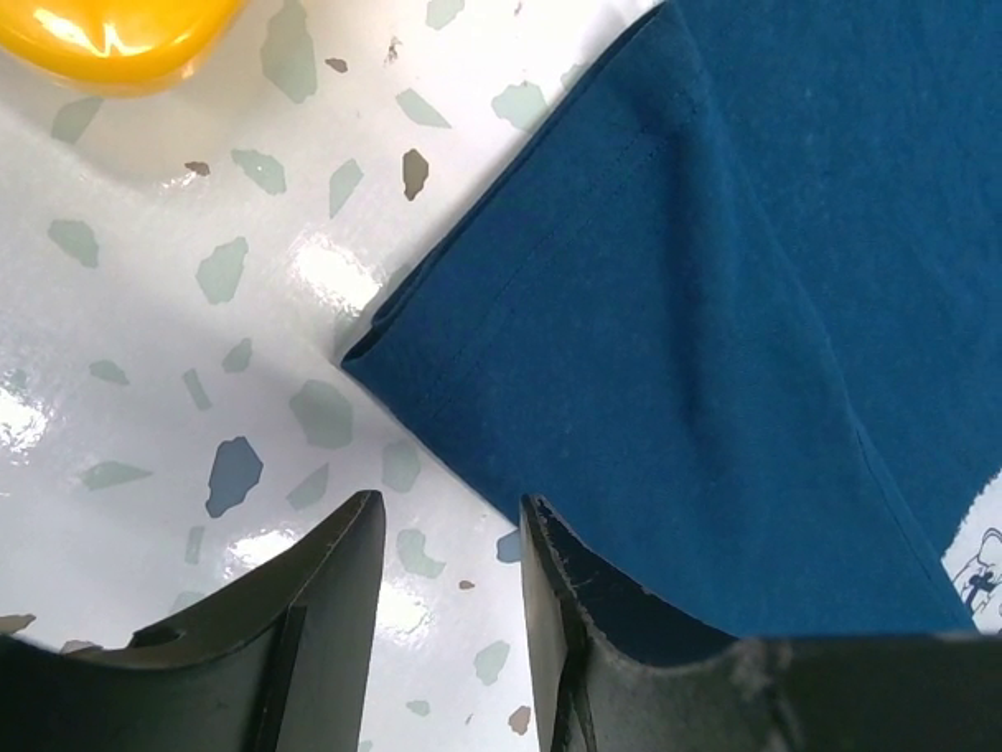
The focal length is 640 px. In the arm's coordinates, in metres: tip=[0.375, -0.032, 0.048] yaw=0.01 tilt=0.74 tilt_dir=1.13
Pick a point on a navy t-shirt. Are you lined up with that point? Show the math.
Navy t-shirt: pixel (739, 248)
Going straight down, the gripper lands at: (404, 464)
Gap right in the picture ~ 0.116 m
Gap up in the picture ~ 0.063 m
Picture right, in the arm's axes = (cos(yaw), sin(yaw)) = (cos(0.01), sin(0.01)) = (1.000, 0.010)
Picture up, in the arm's axes = (-sin(yaw), cos(yaw)) = (-0.010, 1.000)
Move = gap right * picture right + gap up * picture up = 0.116 * (1.000, 0.010) + 0.063 * (-0.010, 1.000) = (0.115, 0.064) m
Goal = tip + move = (0.375, -0.032) + (0.115, 0.064) = (0.490, 0.032) m
Length of the move = sqrt(0.115**2 + 0.064**2) = 0.132 m
Lined up (within 0.02 m)? 0.132 >= 0.02, so no
